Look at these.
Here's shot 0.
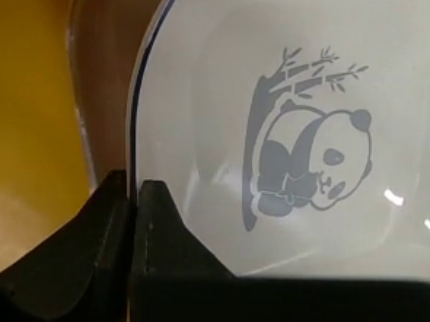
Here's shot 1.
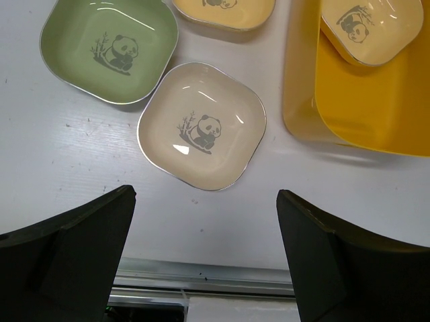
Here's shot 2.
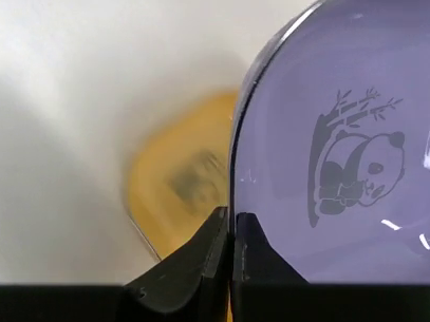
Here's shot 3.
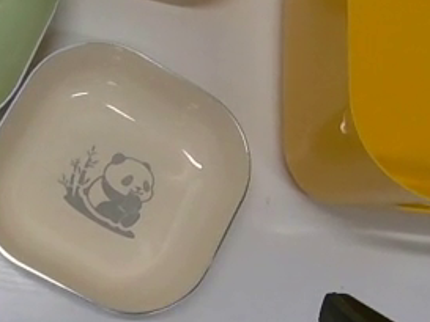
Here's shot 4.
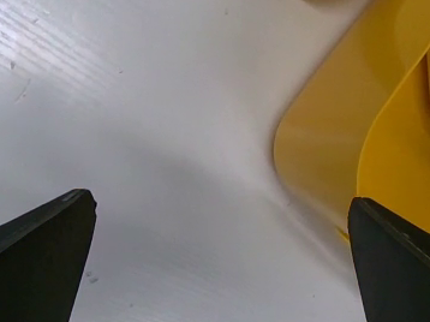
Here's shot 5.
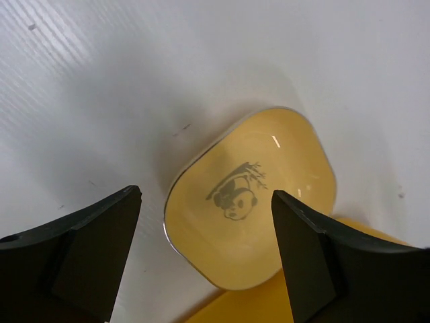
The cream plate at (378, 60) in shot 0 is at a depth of 0.177 meters.
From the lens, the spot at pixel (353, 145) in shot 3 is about 0.321 meters away.
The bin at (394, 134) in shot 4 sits 0.357 meters from the camera.
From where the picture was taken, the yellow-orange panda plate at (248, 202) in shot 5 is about 0.248 meters away.
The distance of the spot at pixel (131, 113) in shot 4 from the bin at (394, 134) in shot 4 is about 0.201 meters.
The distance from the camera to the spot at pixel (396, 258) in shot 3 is 0.433 meters.
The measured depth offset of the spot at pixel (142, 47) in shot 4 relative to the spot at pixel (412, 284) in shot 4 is 0.189 meters.
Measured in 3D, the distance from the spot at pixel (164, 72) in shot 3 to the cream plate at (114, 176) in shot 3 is 0.076 meters.
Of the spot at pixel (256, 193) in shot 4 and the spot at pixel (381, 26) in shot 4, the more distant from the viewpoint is the spot at pixel (256, 193) in shot 4.
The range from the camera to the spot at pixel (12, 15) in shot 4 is 0.257 meters.
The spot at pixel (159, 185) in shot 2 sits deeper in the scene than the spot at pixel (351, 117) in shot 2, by 0.172 meters.
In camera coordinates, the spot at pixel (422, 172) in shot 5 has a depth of 0.351 meters.
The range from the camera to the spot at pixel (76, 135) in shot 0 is 0.233 meters.
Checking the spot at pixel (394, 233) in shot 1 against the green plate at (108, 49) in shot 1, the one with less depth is the green plate at (108, 49) in shot 1.
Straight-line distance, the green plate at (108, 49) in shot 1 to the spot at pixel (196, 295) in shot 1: 0.345 meters.
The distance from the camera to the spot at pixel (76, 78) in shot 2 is 0.299 meters.
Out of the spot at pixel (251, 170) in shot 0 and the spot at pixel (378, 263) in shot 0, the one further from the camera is the spot at pixel (378, 263) in shot 0.
